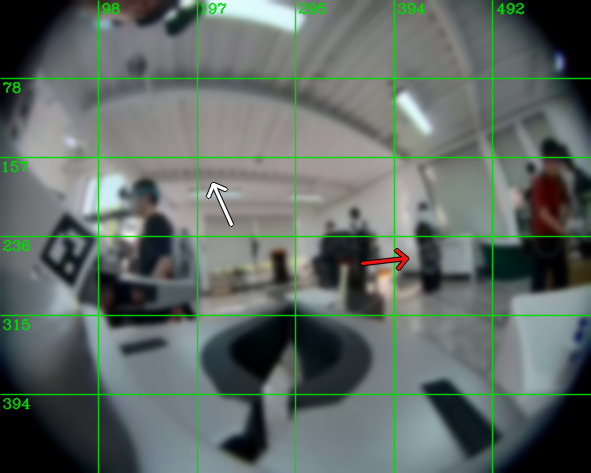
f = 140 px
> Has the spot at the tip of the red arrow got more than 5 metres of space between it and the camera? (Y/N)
N
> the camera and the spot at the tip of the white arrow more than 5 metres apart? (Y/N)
N
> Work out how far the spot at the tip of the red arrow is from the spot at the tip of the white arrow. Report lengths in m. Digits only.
5.08
